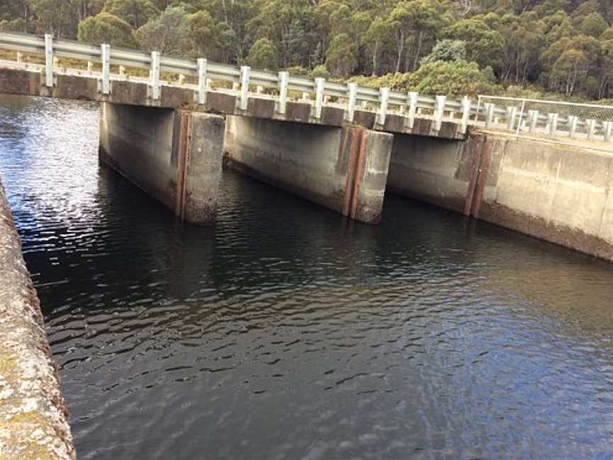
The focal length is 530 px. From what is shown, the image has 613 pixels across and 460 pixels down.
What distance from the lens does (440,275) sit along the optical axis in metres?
18.6

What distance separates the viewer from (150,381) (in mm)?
10148

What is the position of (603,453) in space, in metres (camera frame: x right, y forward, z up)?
(5.30, 9.51, -3.98)

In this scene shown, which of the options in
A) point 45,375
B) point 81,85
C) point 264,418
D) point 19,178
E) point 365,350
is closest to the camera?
point 45,375

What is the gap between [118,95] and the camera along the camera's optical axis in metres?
19.5

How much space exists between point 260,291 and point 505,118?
21.6 meters

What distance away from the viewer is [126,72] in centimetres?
4353

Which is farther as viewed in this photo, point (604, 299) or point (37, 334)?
point (604, 299)

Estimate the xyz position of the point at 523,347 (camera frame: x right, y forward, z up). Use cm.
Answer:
(550, 1348, -297)

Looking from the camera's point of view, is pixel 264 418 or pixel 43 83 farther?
pixel 43 83

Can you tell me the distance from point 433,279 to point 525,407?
762 cm

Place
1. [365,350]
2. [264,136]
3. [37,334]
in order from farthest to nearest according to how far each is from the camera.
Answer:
[264,136] > [365,350] > [37,334]

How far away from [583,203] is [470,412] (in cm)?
1596

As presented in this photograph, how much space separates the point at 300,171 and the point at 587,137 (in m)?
17.3

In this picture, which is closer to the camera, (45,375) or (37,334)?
(45,375)

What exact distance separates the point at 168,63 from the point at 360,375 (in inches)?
566

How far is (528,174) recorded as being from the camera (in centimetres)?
2544

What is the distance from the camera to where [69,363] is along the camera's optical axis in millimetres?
10375

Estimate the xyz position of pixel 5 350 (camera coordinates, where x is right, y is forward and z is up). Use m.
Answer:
(-2.87, 5.09, -1.15)

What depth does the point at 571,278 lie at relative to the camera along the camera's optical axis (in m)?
19.6

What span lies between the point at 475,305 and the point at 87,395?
36.4 ft

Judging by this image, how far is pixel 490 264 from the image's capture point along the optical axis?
2055 cm

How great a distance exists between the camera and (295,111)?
23.4 m
